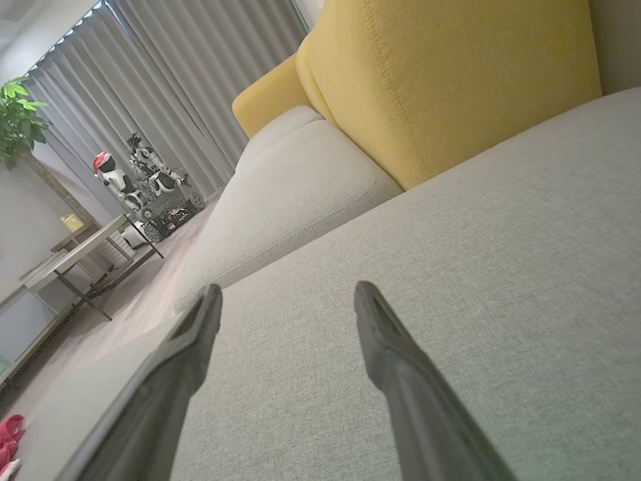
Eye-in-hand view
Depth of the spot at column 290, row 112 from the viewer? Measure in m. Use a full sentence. The distance between the lens and the spot at column 290, row 112 is 2.560 m.
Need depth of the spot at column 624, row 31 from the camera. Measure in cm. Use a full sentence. The spot at column 624, row 31 sits 47.2 cm from the camera.
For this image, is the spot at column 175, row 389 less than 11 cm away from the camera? yes
